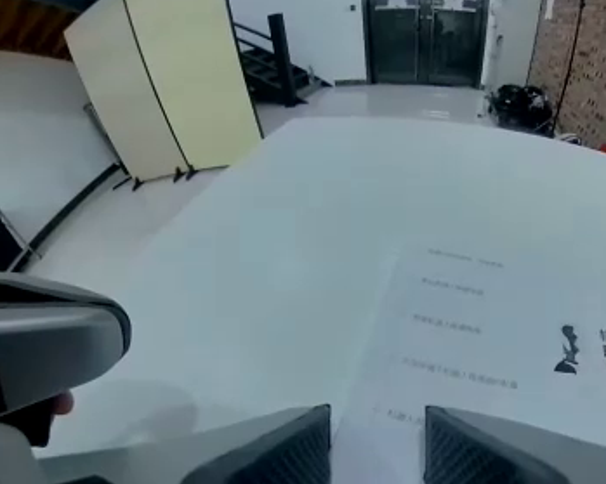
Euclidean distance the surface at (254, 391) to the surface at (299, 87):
16.1 feet
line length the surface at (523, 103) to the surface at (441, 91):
6.1 feet
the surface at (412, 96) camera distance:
11.5 feet
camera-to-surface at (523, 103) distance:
6.7 feet
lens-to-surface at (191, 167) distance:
8.7 feet
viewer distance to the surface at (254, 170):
1.1 feet
